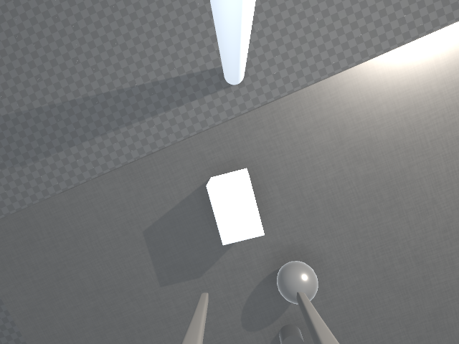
### How far do the arm's fingertips sit from the spot at pixel (107, 198)?
A. 0.086 metres
B. 0.402 metres
C. 0.868 metres
D. 0.186 metres
B.

### How far do the arm's fingertips sit from the ball?
A. 0.681 metres
B. 0.144 metres
C. 0.313 metres
D. 0.066 metres
C.

### How far do the arm's fingertips sit from the box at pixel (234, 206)?
A. 0.032 metres
B. 0.248 metres
C. 0.125 metres
D. 0.063 metres
B.

### How far do the arm's fingertips sit from the cap?
A. 1.437 metres
B. 0.944 metres
C. 0.620 metres
D. 0.407 metres
D.

### How far do the arm's fingertips sit from the spot at pixel (295, 120)?
A. 0.356 metres
B. 0.168 metres
A.

### How far do the arm's fingertips sit from the spot at pixel (331, 135)?
A. 0.369 metres
B. 0.605 metres
A.

